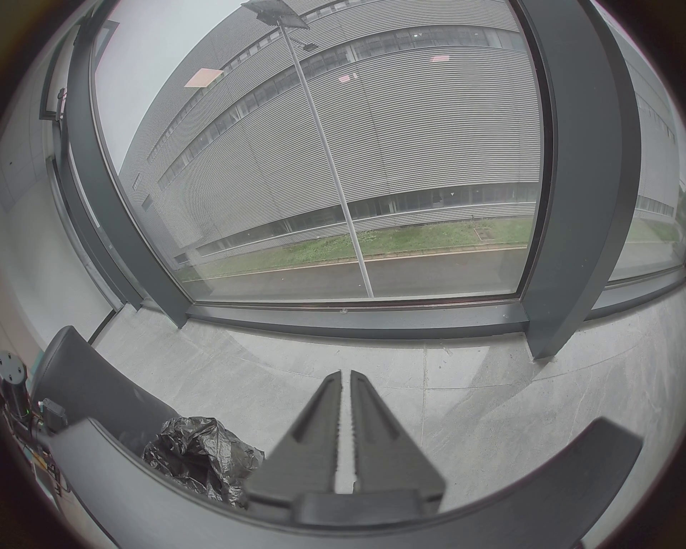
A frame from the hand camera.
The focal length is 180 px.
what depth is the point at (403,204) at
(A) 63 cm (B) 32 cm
(B) 32 cm
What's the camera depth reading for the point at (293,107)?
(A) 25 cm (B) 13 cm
(A) 25 cm
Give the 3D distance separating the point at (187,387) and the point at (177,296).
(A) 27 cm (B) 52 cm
(B) 52 cm
